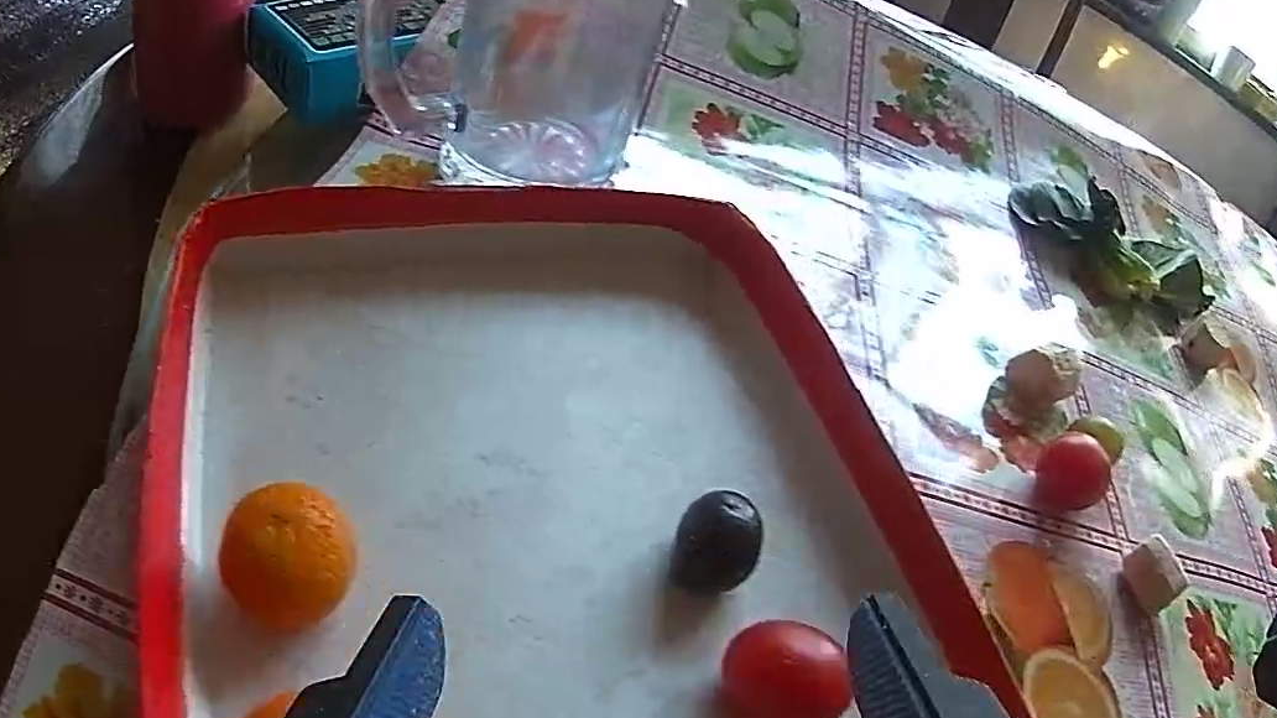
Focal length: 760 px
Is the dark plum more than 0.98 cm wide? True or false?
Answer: true
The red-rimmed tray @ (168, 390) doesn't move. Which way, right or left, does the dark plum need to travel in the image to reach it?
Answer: left
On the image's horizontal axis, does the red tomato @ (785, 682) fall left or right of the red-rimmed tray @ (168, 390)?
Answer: right
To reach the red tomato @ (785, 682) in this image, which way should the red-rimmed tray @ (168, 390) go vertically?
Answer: down
